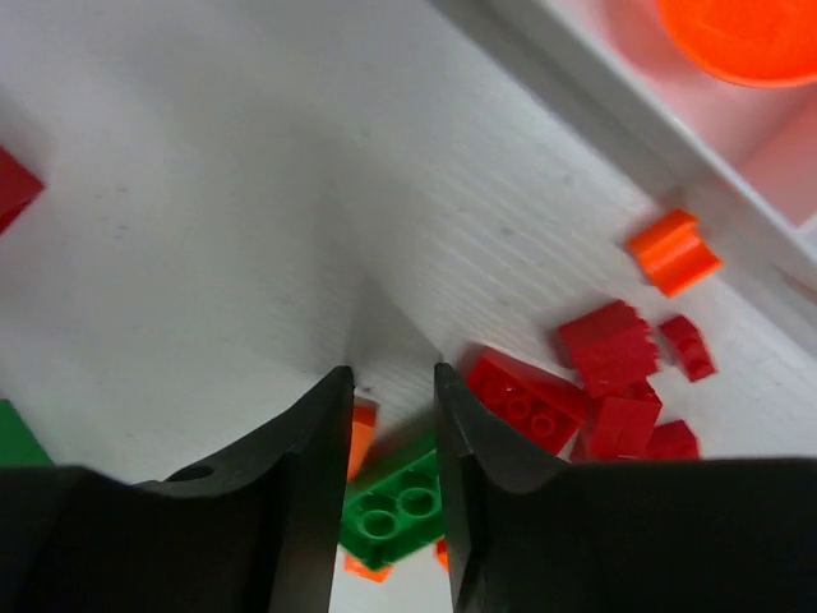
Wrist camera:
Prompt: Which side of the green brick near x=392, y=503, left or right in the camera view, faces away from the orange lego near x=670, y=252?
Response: left

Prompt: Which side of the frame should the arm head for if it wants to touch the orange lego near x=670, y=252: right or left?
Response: right

